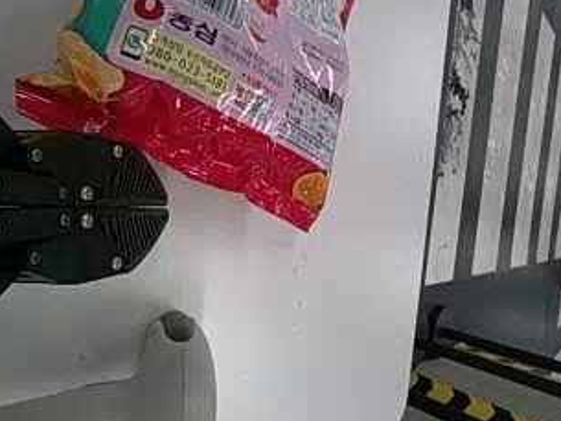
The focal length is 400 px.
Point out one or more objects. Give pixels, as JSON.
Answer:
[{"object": "bag", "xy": [236, 114]}]

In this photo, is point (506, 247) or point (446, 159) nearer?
point (446, 159)

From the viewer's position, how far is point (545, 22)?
3436 mm

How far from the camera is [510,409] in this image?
1.88 m

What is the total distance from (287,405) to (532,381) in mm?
1853

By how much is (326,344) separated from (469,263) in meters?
2.68

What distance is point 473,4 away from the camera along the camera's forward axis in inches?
91.09

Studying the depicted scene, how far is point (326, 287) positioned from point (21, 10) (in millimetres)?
276

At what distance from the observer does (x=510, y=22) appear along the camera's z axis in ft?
9.17

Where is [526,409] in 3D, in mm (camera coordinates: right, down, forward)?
(1173, 946, 1866)

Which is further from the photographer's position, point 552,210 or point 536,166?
point 552,210

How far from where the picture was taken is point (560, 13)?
12.307ft

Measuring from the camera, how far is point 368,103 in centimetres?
36.2

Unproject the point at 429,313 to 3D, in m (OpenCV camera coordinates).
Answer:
(0.875, 0.604, 2.322)

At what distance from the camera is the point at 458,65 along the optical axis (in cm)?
224.9

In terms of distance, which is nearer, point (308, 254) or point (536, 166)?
point (308, 254)

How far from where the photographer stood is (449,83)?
2.18 m

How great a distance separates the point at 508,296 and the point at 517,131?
1.44m
